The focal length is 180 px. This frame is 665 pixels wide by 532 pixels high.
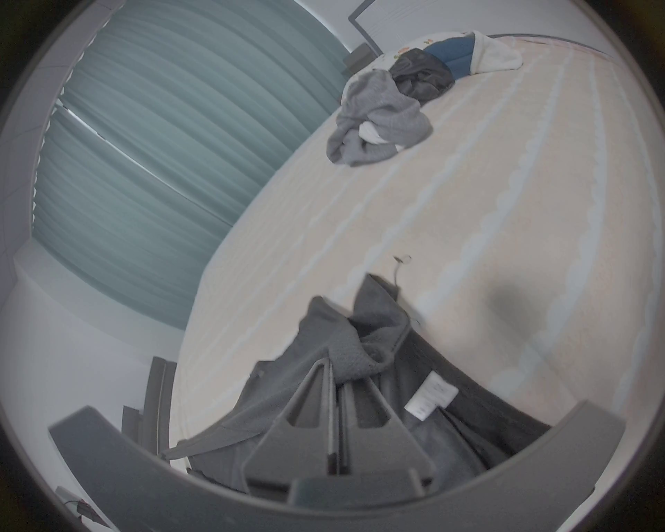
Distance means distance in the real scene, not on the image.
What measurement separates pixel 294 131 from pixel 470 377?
1.542 m

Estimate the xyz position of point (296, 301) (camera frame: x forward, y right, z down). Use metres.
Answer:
(0.230, -0.047, 0.047)

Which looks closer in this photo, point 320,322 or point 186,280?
point 320,322

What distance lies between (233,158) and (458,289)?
1505 mm

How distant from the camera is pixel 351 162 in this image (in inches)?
11.48

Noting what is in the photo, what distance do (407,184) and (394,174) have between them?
3.8cm

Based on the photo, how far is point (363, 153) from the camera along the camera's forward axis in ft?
0.876

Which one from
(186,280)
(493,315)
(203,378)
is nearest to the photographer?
(493,315)

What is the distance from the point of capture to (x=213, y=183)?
1134 millimetres

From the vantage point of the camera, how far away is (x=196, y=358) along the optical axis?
0.449 metres

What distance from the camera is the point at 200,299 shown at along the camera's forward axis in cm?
82.7

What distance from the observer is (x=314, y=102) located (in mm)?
1046

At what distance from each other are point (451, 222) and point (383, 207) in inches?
3.40

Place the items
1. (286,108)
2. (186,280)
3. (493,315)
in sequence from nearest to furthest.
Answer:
(493,315)
(286,108)
(186,280)

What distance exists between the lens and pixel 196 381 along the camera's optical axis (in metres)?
0.380

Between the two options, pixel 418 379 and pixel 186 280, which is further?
pixel 186 280

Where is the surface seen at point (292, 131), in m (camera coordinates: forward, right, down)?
(1.123, -0.294, -1.003)

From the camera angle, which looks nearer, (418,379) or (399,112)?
(418,379)

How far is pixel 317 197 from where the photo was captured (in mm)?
346

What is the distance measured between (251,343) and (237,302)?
0.519 feet

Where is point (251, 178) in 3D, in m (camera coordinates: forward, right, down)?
(1.216, -0.618, -0.671)

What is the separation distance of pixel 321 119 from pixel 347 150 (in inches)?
48.94

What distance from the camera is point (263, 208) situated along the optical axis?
664 millimetres
